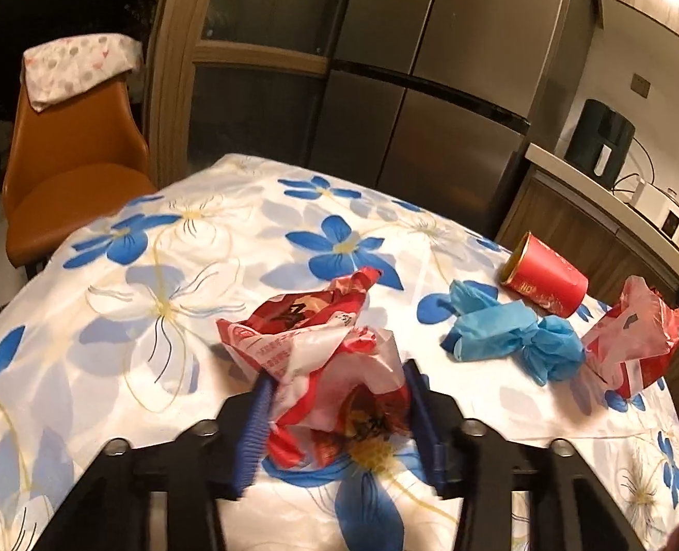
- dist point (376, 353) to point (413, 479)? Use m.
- around 0.074m
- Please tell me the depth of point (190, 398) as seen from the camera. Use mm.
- around 124mm
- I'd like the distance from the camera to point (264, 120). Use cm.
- around 102.0cm
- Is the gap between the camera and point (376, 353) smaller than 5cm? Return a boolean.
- false
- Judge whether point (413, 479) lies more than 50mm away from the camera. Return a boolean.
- true
